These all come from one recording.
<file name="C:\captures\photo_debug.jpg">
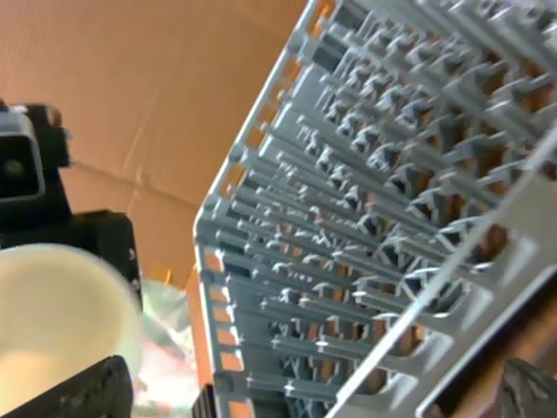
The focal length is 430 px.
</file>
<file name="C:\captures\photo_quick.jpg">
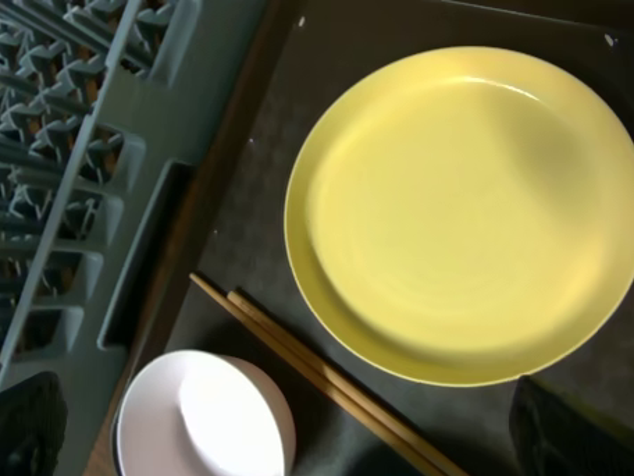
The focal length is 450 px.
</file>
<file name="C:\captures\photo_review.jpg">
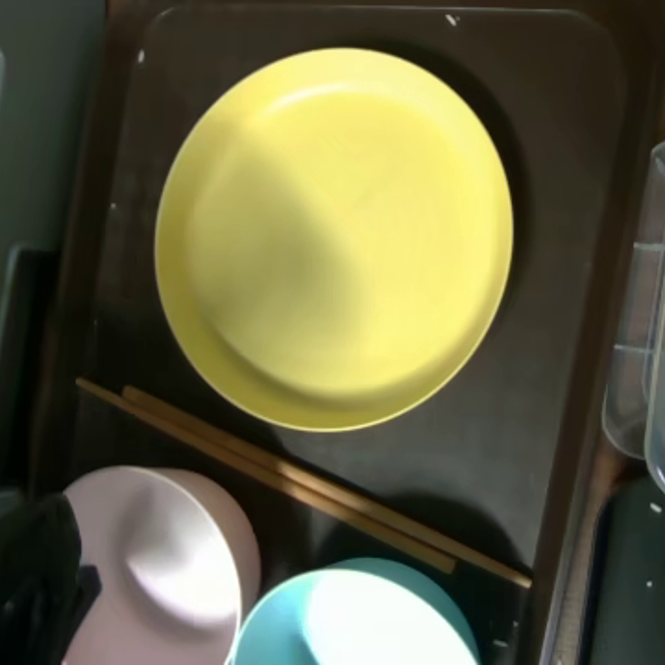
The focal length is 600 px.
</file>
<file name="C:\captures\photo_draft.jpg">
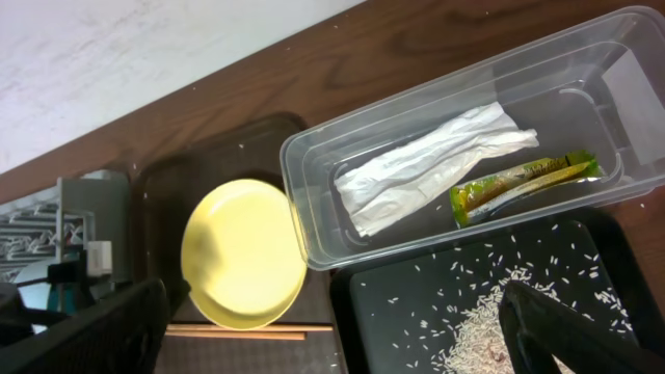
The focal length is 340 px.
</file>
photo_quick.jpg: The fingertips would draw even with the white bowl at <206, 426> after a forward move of 165 millimeters.
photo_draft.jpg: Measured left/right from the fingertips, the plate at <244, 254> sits 113 millimeters left.
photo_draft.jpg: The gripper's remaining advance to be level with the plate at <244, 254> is 290 millimeters.
